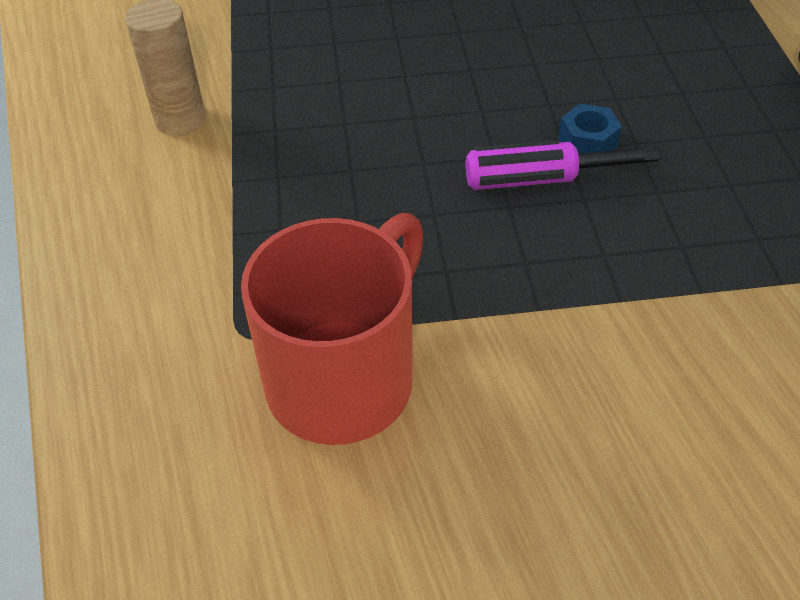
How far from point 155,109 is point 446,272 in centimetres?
21.8

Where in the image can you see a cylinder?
[166,66]

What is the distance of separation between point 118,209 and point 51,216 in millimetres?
39

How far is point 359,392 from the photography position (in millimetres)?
404

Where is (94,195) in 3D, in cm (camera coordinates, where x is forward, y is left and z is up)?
(54.8, 18.5, 6.3)

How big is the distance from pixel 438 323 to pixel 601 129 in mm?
183

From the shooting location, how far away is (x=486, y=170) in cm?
52.6

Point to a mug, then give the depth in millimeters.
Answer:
(331, 303), 465 millimeters

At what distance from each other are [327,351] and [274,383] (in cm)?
4.7

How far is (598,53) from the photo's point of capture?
63.1 centimetres

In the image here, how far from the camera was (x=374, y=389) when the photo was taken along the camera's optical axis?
1.339 feet

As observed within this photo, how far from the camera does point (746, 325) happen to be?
0.48 meters

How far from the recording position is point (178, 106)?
56.5 centimetres

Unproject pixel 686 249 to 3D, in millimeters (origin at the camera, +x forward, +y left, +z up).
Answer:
(511, -162, 28)

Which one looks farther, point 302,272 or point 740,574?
point 302,272

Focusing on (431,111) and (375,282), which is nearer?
(375,282)

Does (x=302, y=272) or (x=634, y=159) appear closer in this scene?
(x=302, y=272)

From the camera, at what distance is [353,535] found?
404mm

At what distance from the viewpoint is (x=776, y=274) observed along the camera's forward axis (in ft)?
1.64
